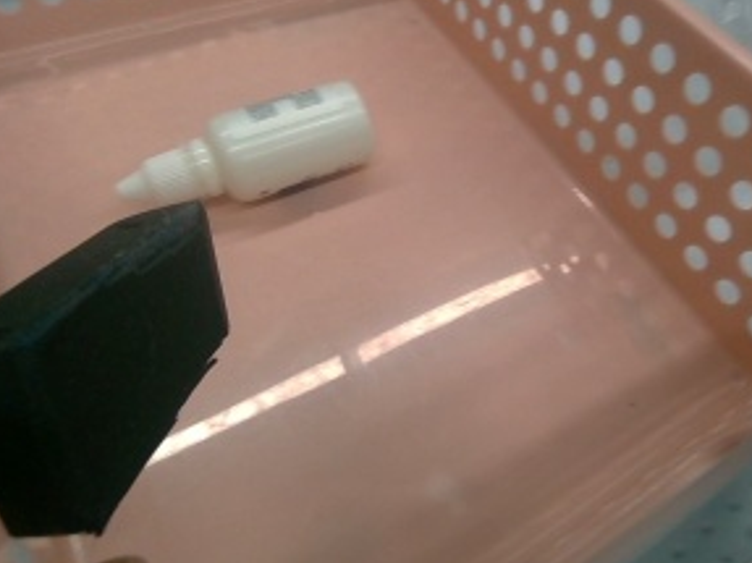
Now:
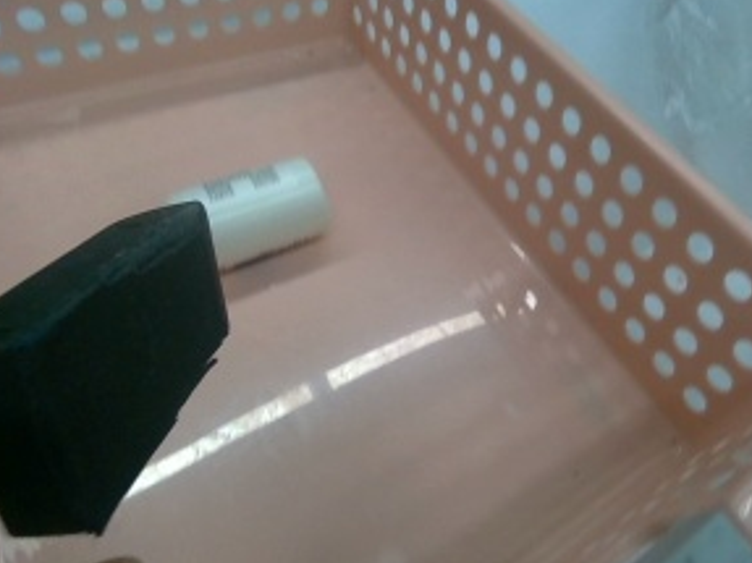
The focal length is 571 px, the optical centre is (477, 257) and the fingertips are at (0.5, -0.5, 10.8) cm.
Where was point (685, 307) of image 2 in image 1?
out of view
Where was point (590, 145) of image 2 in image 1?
[652, 55]
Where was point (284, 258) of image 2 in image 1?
[328, 185]
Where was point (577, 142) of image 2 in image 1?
[637, 54]
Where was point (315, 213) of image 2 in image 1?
[359, 141]
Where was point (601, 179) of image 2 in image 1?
[662, 92]
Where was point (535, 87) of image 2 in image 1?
out of view
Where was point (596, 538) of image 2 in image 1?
[656, 465]
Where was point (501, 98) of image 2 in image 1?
[552, 14]
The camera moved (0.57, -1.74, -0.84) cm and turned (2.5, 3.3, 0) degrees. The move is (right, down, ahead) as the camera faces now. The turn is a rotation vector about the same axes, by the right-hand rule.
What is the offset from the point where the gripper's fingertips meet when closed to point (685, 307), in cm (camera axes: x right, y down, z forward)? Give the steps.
Same point in image 1: out of view, so can't triangulate
Depth by eye ≈ 17.8 cm
Right of the camera = (x − centre x) × depth ÷ focal length = (685 − 477) × 17.8 ÷ 571 = 6.5 cm
Down from the camera = (y − centre y) × depth ÷ focal length = (307 − 257) × 17.8 ÷ 571 = 1.6 cm
From the fingertips = (right, down, depth) − fingertips = (6.5, 1.6, 17.8) − (0.5, -0.5, 10.8) = (6.0, 2.1, 7.0) cm
Is that point where the fingertips would close? no
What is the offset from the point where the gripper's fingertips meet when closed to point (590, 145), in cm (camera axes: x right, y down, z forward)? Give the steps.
Same point in image 1: (652, 55)
Lens distortion: small
With the camera's turn undone = (652, 55) rotated by (-2.5, -3.3, 0) degrees = (614, 86)
Disparity in y = 86 − 145 = -59 px
Pixels from centre = 86 − 257 = -171 px
Depth = (focal length × move down − pixels from centre × move ahead) ÷ disparity = (571 × (-1.74) − (-171) × (-0.84)) ÷ (-59) = (-993.54 − 143.64) ÷ (-59) = -1137.18 ÷ (-59) = 19.3 cm
Right of the camera = (x − centre x) × depth ÷ focal length = (590 − 477) × 19.3 ÷ 571 = 3.8 cm
Down from the camera = (y − centre y) × depth ÷ focal length = (145 − 257) × 19.3 ÷ 571 = -3.8 cm
From the fingertips = (right, down, depth) − fingertips = (3.8, -3.8, 19.3) − (0.5, -0.5, 10.8) = (3.3, -3.3, 8.5) cm
Is that point where the fingertips would close? no
